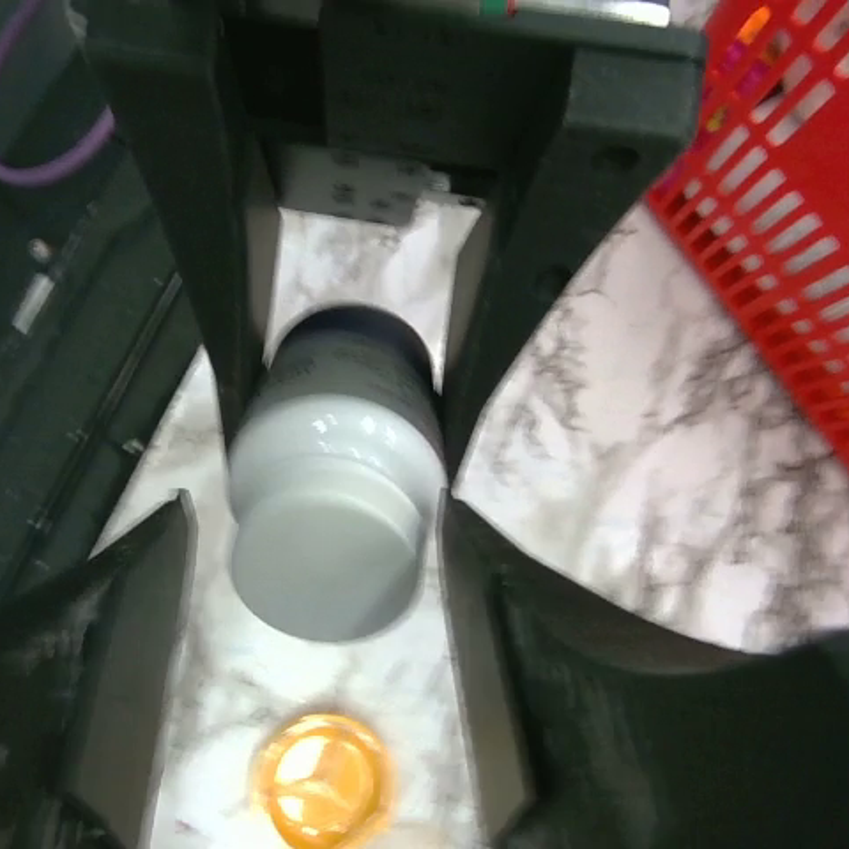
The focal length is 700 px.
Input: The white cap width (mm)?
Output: 36 millimeters
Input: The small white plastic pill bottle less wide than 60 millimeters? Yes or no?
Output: yes
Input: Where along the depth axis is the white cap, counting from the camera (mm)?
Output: 136 millimeters
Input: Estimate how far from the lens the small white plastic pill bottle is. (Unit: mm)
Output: 142 millimeters
